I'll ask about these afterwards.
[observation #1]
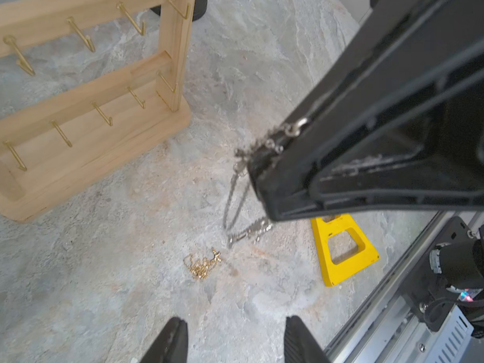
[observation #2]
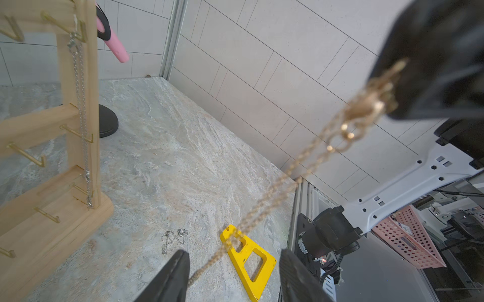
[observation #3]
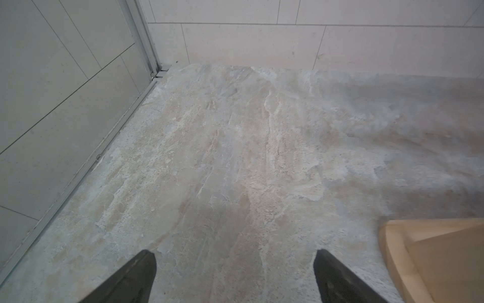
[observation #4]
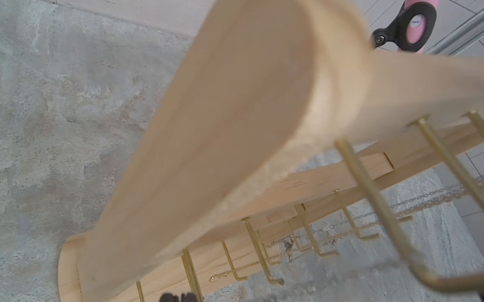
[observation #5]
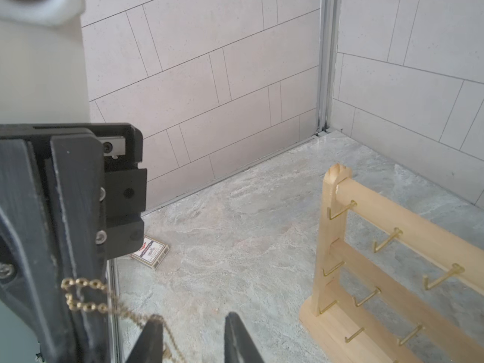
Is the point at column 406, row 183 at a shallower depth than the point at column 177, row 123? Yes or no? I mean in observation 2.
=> Yes.
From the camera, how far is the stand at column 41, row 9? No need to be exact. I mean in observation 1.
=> Estimated at 169 millimeters.
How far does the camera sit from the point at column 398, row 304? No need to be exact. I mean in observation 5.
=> Maybe 284 millimeters.
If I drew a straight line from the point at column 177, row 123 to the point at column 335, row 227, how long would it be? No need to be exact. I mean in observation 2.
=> It comes to 510 millimeters.
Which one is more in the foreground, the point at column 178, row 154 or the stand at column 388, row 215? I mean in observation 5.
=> the stand at column 388, row 215
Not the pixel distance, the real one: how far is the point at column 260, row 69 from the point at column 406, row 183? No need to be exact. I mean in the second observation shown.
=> 503 millimeters or so.
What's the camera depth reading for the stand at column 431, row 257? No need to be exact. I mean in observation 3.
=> 135 millimeters from the camera.
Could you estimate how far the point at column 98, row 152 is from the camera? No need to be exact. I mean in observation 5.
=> Roughly 97 millimeters.
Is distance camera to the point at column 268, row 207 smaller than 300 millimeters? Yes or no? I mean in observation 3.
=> Yes.
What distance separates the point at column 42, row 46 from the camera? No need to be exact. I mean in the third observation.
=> It's roughly 215 millimeters from the lens.
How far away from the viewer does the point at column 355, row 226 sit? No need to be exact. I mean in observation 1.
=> Around 394 millimeters.
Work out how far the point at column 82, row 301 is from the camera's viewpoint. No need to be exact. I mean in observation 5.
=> That's 60 millimeters.
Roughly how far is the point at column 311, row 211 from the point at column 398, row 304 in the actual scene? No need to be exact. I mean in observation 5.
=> It comes to 339 millimeters.
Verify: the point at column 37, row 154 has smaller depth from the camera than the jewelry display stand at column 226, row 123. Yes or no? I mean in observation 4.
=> No.
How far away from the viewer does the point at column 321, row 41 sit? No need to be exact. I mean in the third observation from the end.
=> I'd estimate 356 millimeters.
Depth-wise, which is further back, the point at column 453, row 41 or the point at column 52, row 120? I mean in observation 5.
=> It would be the point at column 453, row 41.
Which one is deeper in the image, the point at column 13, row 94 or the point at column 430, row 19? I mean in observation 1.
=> the point at column 13, row 94
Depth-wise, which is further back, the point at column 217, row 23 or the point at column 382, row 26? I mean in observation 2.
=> The point at column 217, row 23 is further.
